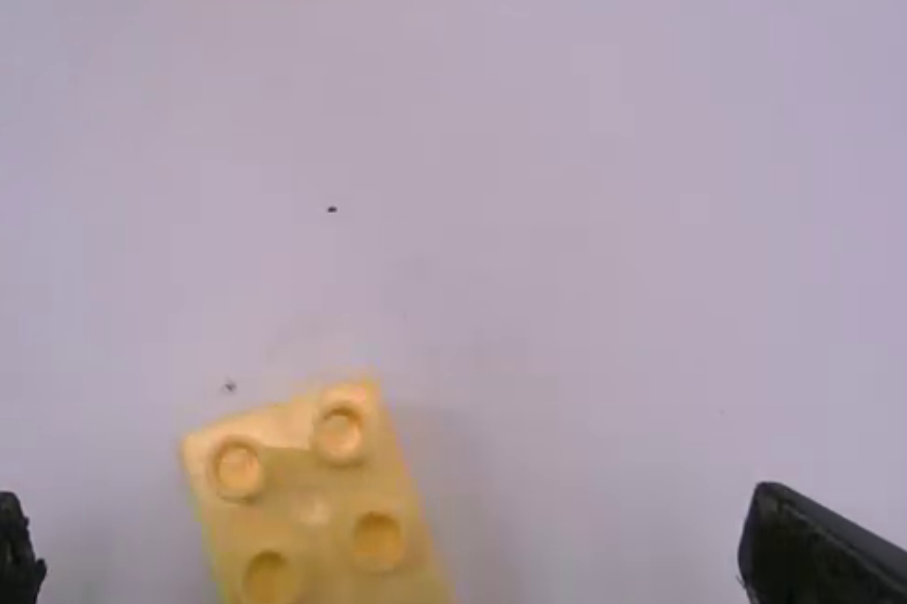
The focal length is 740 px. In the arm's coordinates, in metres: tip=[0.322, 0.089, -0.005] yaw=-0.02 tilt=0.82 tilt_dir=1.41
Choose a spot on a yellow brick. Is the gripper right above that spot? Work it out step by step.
Yellow brick: at (323, 569)
Where the gripper would land: (374, 530)
Error right in the picture: about -0.007 m
Error up in the picture: about -0.005 m
Picture right, in the arm's axes = (cos(yaw), sin(yaw)) = (cos(-0.02), sin(-0.02)) = (1.000, -0.020)
Picture up, in the arm's axes = (-sin(yaw), cos(yaw)) = (0.020, 1.000)
Move = error right * picture right + error up * picture up = -0.007 * (1.000, -0.020) + (-0.005) * (0.020, 1.000) = (-0.007, -0.005) m
New position = tip + move = (0.322, 0.089) + (-0.007, -0.005) = (0.315, 0.084) m
Distance to move = sqrt((-0.007)^2 + (-0.005)^2) = 0.009 m
Lined up (within 0.02 m)? 0.009 < 0.02, so yes
